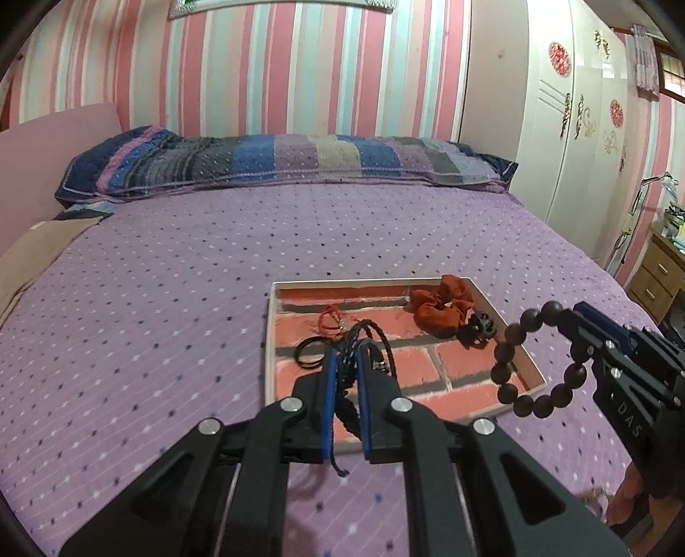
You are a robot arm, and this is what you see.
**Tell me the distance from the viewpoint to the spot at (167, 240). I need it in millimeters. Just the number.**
552

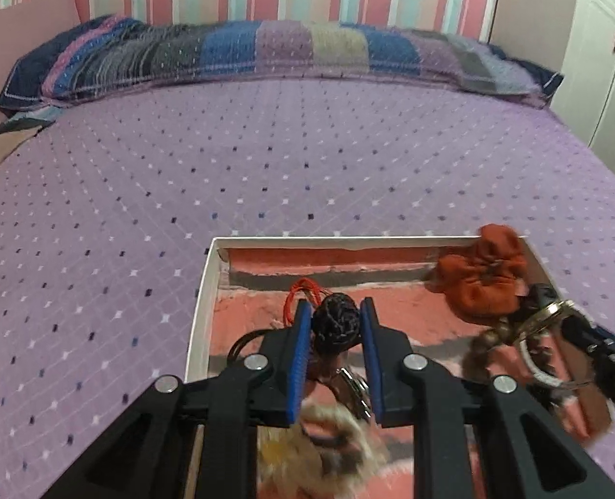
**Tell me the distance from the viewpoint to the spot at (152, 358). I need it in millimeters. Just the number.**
209

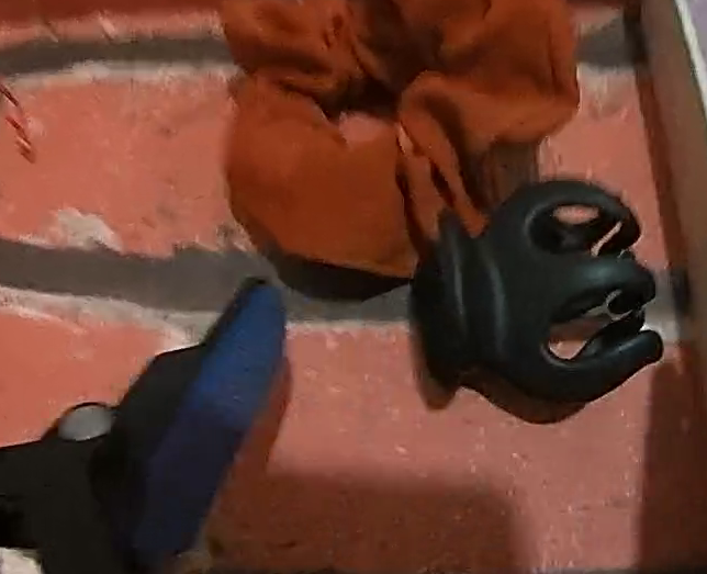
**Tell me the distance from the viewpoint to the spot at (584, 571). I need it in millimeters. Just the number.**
138

